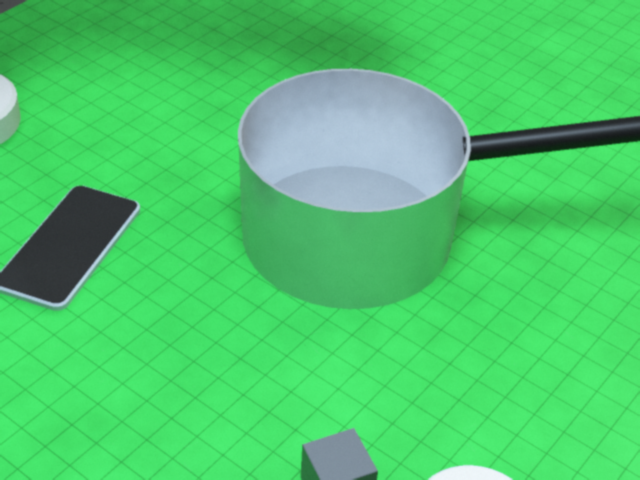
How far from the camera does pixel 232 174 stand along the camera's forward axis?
1.108 m

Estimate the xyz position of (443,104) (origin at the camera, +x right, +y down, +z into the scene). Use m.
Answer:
(0.111, -0.121, 1.016)

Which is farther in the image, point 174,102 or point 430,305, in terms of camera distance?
point 174,102

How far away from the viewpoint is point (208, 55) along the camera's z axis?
125.7 cm

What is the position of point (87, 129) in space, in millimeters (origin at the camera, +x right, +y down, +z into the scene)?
(-236, -112, 1151)

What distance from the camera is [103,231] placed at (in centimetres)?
102.9

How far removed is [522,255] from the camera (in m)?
1.040

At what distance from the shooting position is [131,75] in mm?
1223

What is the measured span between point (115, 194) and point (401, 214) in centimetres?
31.0

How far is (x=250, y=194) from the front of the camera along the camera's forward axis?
3.142ft

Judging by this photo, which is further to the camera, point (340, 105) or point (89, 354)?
point (340, 105)

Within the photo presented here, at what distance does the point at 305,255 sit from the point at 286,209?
0.047 metres

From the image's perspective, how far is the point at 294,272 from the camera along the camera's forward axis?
3.173 ft

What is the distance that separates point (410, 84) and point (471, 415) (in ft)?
1.031

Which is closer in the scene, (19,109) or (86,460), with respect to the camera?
(86,460)

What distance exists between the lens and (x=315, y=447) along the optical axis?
821 mm

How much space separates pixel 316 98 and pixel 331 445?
36.7cm

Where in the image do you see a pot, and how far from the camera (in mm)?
(368,166), 1115 mm
